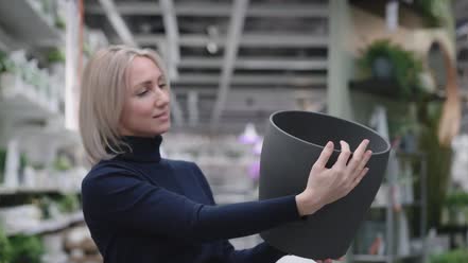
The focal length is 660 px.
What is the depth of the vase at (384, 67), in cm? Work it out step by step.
Edge pixels: (382, 55), (382, 79)
True size: about 15.6 cm
Apparent size = 79 - 55 = 24 px
Distance from the camera = focal length * true size / apparent size = 660 * 15.6 / 24 = 429.0 cm
